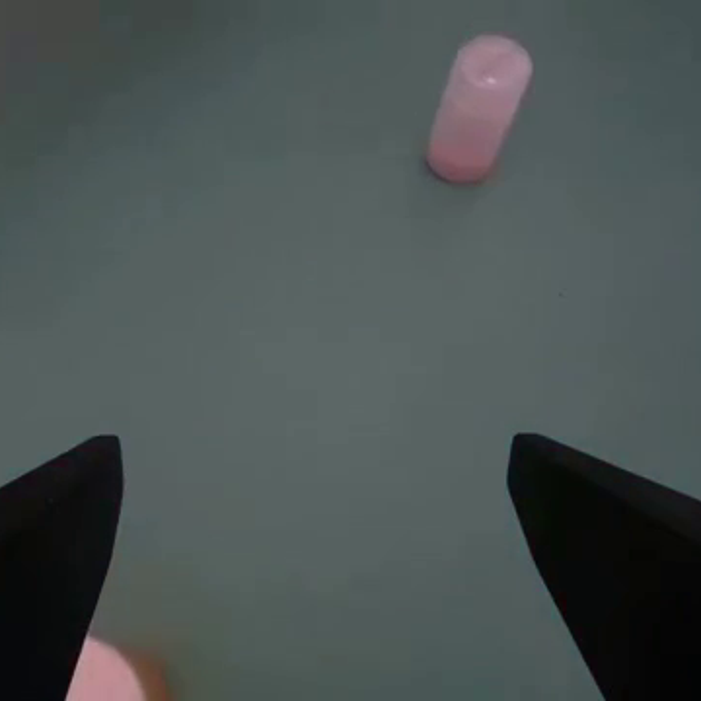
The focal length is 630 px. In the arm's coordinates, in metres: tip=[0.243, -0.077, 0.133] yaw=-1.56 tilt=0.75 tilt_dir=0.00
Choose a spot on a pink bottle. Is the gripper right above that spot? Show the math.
Pink bottle: at (491, 74)
Where the gripper would land: (286, 550)
Offset right in the picture ≈ 0.086 m
Offset up in the picture ≈ 0.181 m
Picture right, in the arm's axes = (cos(yaw), sin(yaw)) = (cos(-1.56), sin(-1.56)) = (0.011, -1.000)
Picture up, in the arm's axes = (-sin(yaw), cos(yaw)) = (1.000, 0.011)
Move = offset right · picture right + offset up · picture up = 0.086 · (0.011, -1.000) + 0.181 · (1.000, 0.011) = (0.182, -0.084) m
Target = tip + move = (0.243, -0.077) + (0.182, -0.084) = (0.425, -0.161) m
Distance to move = √(0.182² + (-0.084)²) = 0.200 m
Lined up (within 0.02 m)? 0.200 ≥ 0.02, so no
